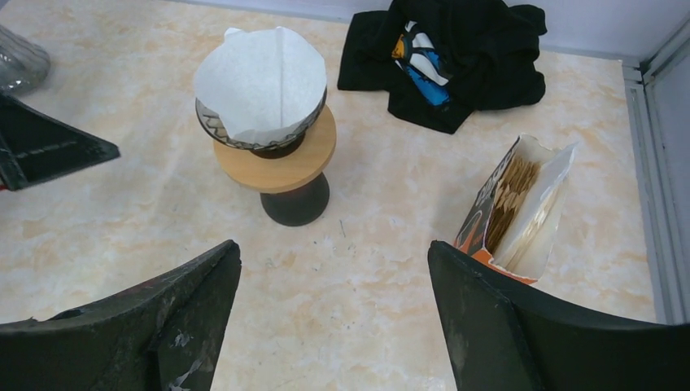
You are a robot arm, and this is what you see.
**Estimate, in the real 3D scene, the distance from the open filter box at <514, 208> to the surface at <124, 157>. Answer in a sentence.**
The distance is about 51.8 cm.

